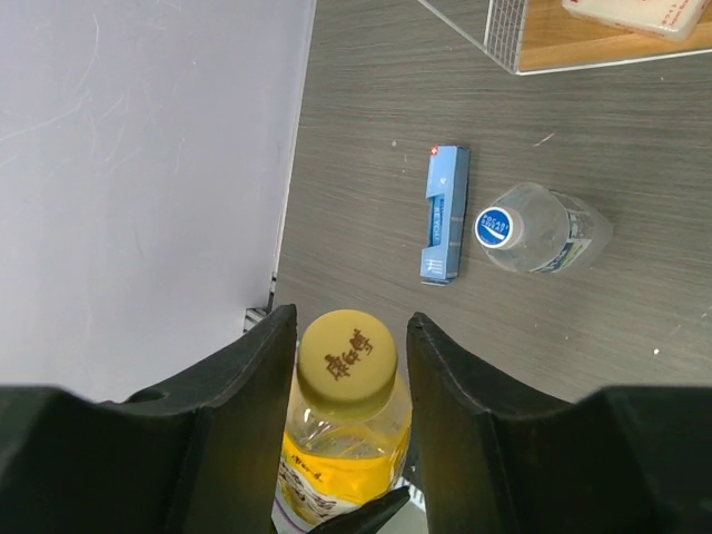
Suppose another picture is butted against this photo's right edge. Is the bottle @ (537, 228) nearer that shared border than the opposite edge?
a) no
b) yes
b
Which vertical line of a 3x3 composition grid lies closer to the bottle @ (537, 228): left or right?
a) left
b) right
b
